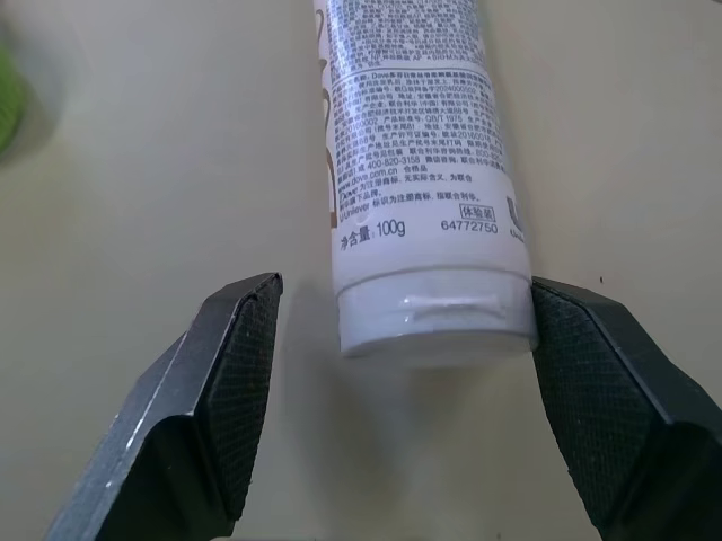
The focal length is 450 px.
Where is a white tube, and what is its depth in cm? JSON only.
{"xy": [432, 275], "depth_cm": 8.1}
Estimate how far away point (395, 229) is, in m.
0.085
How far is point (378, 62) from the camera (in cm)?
10.1
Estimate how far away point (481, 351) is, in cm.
9.1
